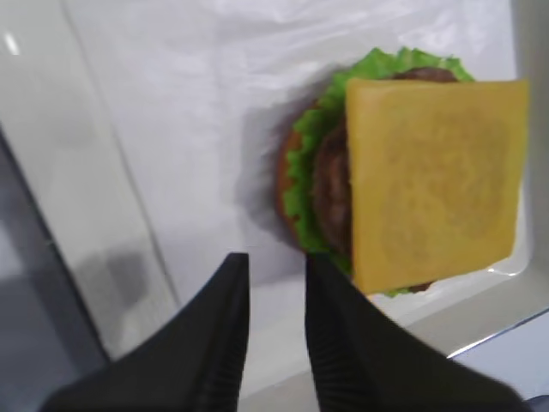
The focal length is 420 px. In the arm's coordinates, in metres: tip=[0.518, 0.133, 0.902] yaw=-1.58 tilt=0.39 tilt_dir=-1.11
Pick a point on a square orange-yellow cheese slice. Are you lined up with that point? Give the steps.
Square orange-yellow cheese slice: at (437, 149)
Spot straight below the gripper: (218, 216)
Error right in the picture ≈ 0.077 m
Error up in the picture ≈ 0.033 m
Picture right, in the arm's axes = (cos(yaw), sin(yaw)) = (cos(-1.58), sin(-1.58)) = (-0.009, -1.000)
Picture up, in the arm's axes = (-sin(yaw), cos(yaw)) = (1.000, -0.009)
Move = error right × picture right + error up × picture up = 0.077 × (-0.009, -1.000) + 0.033 × (1.000, -0.009) = (0.032, -0.077) m
Goal = tip + move = (0.518, 0.133) + (0.032, -0.077) = (0.550, 0.056) m
Distance to move = √(0.032² + (-0.077)²) = 0.083 m
Lined up (within 0.02 m)? 0.083 ≥ 0.02, so no
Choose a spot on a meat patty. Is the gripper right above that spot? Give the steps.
Meat patty: at (330, 175)
Spot straight below the gripper: (218, 216)
Error right in the picture ≈ 0.034 m
Error up in the picture ≈ 0.023 m
Picture right, in the arm's axes = (cos(yaw), sin(yaw)) = (cos(-1.58), sin(-1.58)) = (-0.009, -1.000)
Picture up, in the arm's axes = (-sin(yaw), cos(yaw)) = (1.000, -0.009)
Move = error right × picture right + error up × picture up = 0.034 × (-0.009, -1.000) + 0.023 × (1.000, -0.009) = (0.023, -0.034) m
Goal = tip + move = (0.518, 0.133) + (0.023, -0.034) = (0.541, 0.099) m
Distance to move = √(0.023² + (-0.034)²) = 0.041 m
Lined up (within 0.02 m)? 0.041 ≥ 0.02, so no
